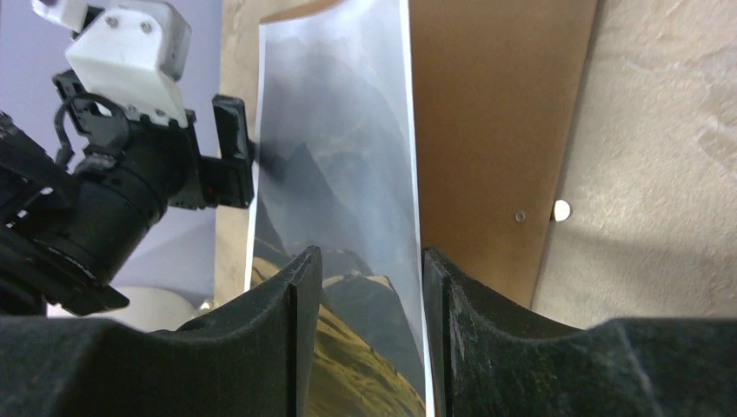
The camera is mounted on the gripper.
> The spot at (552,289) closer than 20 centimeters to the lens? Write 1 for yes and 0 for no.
1
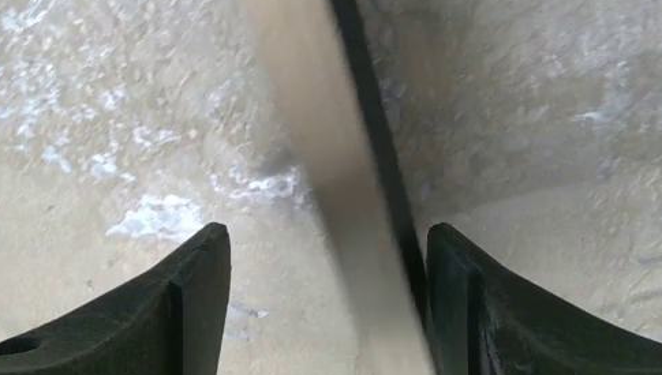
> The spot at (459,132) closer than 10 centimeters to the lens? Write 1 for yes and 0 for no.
0
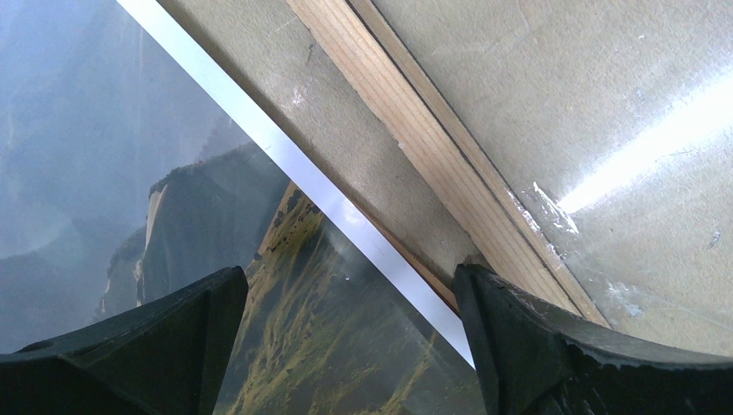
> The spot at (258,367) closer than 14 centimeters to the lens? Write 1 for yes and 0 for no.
0
